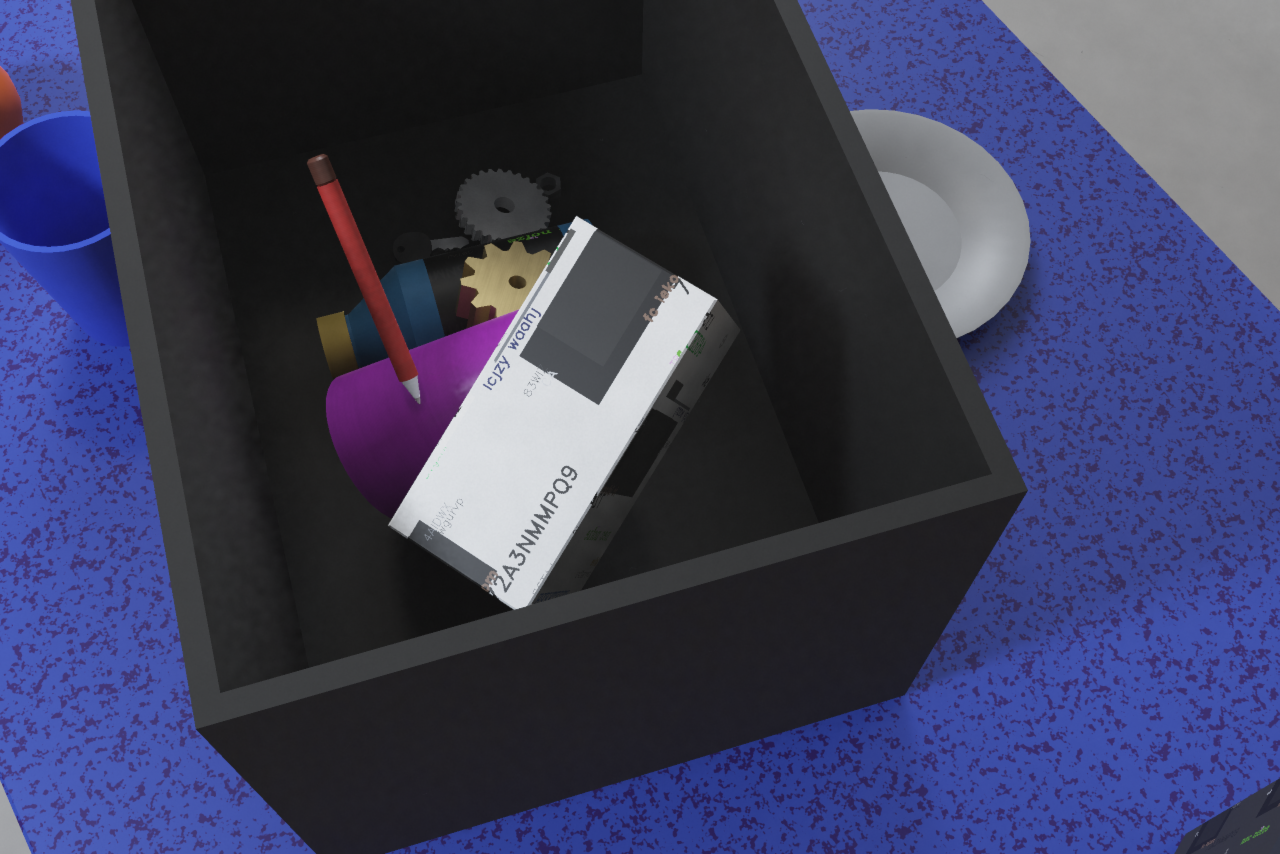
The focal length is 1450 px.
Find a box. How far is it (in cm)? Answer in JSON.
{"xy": [566, 421], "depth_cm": 50.7}
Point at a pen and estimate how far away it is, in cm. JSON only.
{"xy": [364, 272], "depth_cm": 57.0}
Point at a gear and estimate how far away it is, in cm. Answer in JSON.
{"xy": [503, 194], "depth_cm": 75.0}
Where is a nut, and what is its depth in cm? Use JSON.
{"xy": [549, 181], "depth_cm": 76.8}
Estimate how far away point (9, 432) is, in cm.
70.3
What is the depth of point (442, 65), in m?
0.752
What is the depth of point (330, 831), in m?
0.557
